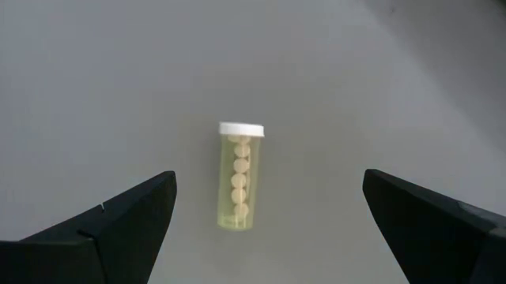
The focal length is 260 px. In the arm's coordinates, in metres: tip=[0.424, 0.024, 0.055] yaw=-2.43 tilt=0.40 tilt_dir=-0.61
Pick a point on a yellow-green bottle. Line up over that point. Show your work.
Yellow-green bottle: at (239, 175)
Going straight down, the gripper lands at: (277, 173)
Error right in the picture ≈ -0.023 m
Error up in the picture ≈ -0.001 m
Picture right, in the arm's axes = (cos(yaw), sin(yaw)) = (cos(-2.43), sin(-2.43)) = (-0.757, -0.653)
Picture up, in the arm's axes = (-sin(yaw), cos(yaw)) = (0.653, -0.757)
Move = error right * picture right + error up * picture up = -0.023 * (-0.757, -0.653) + (-0.001) * (0.653, -0.757) = (0.017, 0.016) m
Target = tip + move = (0.424, 0.024) + (0.017, 0.016) = (0.441, 0.040) m
Length of the move = sqrt(0.017^2 + 0.016^2) = 0.023 m
Lined up already (within 0.02 m)? 0.023 >= 0.02, so no
